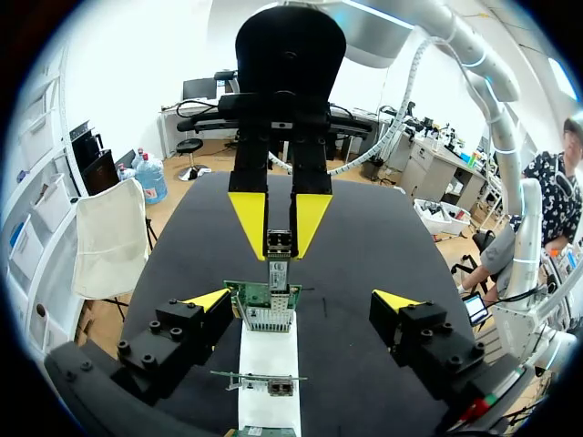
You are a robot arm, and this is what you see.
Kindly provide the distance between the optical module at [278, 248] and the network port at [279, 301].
0.07 meters
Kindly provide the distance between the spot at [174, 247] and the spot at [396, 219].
0.55 meters
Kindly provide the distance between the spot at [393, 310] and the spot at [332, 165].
2.54 meters
